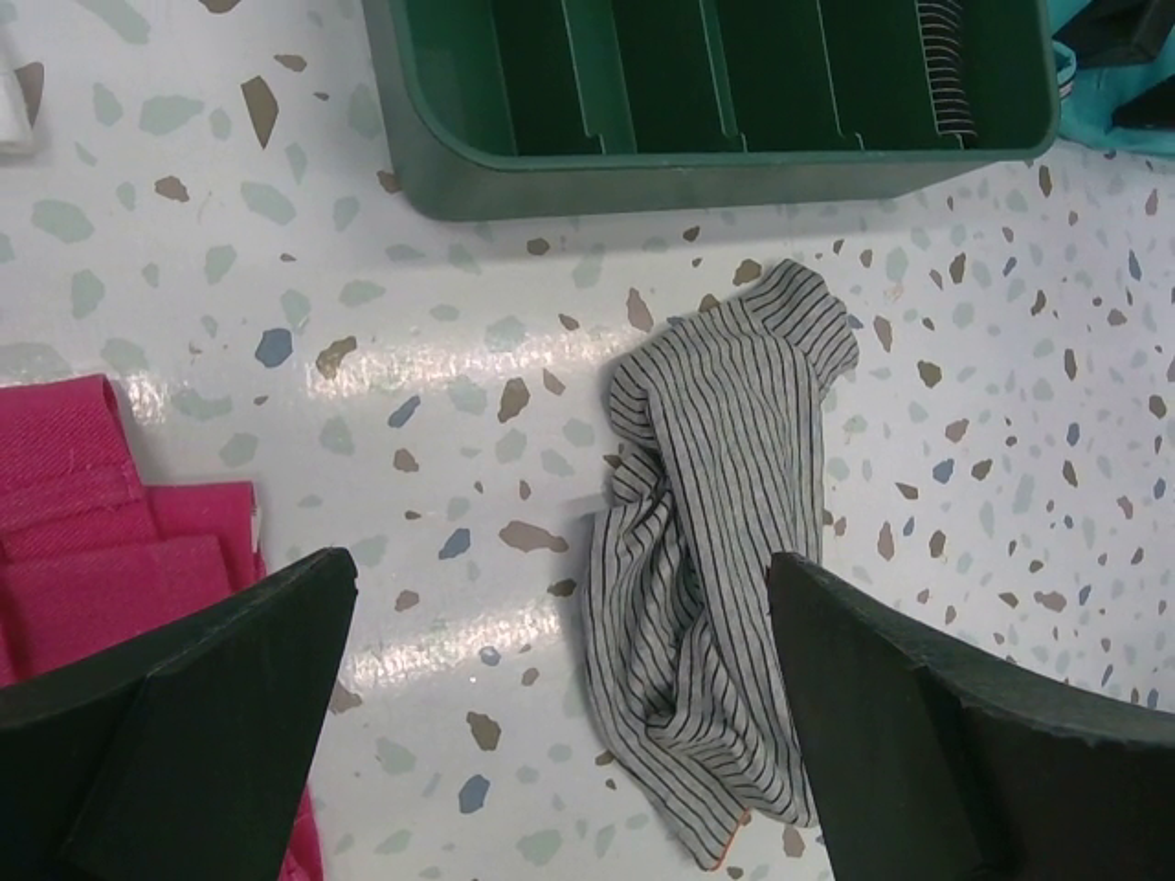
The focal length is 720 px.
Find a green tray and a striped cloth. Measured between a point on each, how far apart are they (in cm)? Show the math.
Green tray: at (527, 109), depth ~ 29.1 cm
Striped cloth: at (716, 402), depth ~ 31.6 cm
Gap in the image plane ~ 14.4 cm
Depth gap = 31.6 - 29.1 = 2.5 cm
Distance = sqrt(gap in the image plane**2 + depth gap**2) = sqrt(14.4**2 + 2.5**2) = 14.6 cm
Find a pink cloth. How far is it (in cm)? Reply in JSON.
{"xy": [107, 558], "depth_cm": 22.2}
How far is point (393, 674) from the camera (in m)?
0.282
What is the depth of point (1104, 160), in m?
0.483
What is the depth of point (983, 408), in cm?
42.5
